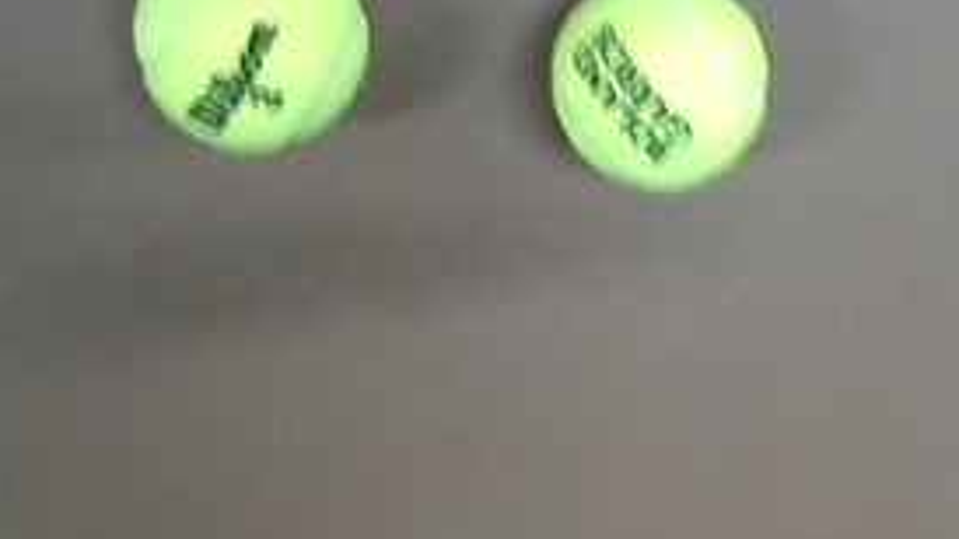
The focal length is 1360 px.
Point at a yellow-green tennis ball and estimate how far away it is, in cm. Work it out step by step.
Pixel: (253, 36)
Edge pixels: (142, 72), (357, 0)
Span in the image = sqrt((357 - 142)^2 + (72 - 0)^2) = 227 px
Actual span: about 6.6 cm
Depth = focal length * actual span / span in the image = 1360 * 6.6 / 227 = 39.5 cm
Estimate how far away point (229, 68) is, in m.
0.386
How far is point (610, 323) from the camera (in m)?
0.492
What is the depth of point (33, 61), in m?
0.439
